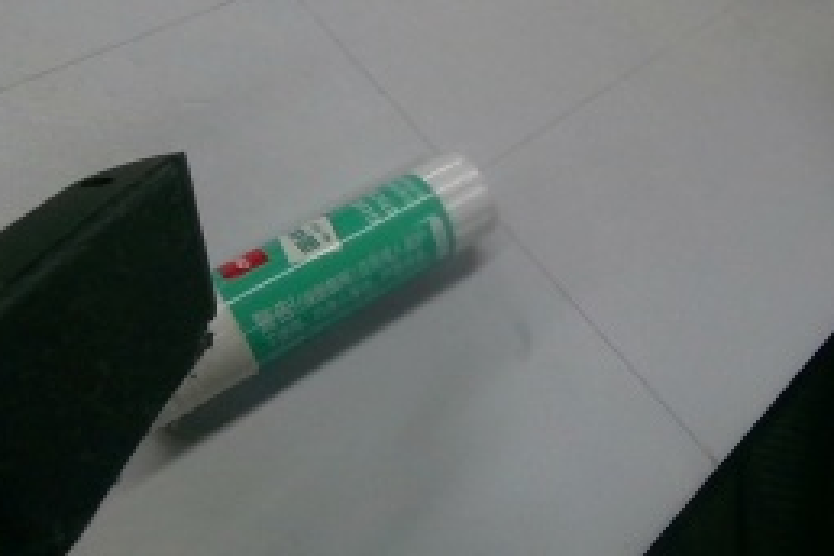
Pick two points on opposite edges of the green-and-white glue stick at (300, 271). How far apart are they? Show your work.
Physical size ≈ 2.3 cm
Opposite edges: (280, 237), (332, 323)
Size in the image = √((332 - 280)² + (323 - 237)²) = 100 px
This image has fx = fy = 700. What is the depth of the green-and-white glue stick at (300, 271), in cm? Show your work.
Depth = focal length · physical size / size in the image = 700 · 2.3 / 100 = 16.1 cm
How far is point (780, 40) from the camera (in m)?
0.278
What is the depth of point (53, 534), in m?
0.062
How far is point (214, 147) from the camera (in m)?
0.194
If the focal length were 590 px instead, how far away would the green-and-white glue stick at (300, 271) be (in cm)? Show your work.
Depth = focal length · physical size / size in the image = 590 · 2.3 / 100 = 13.6 cm
